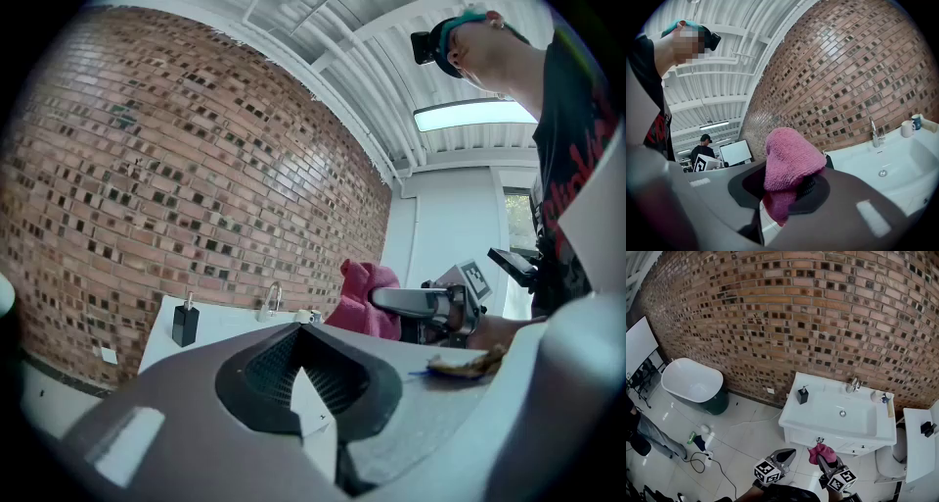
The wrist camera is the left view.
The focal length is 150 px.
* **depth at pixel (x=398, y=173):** 177.5 cm
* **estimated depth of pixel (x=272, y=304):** 85.8 cm
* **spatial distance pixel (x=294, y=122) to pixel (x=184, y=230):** 98.1 cm
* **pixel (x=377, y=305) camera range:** 15.9 cm
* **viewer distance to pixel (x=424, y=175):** 164.5 cm
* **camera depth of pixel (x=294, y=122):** 85.9 cm
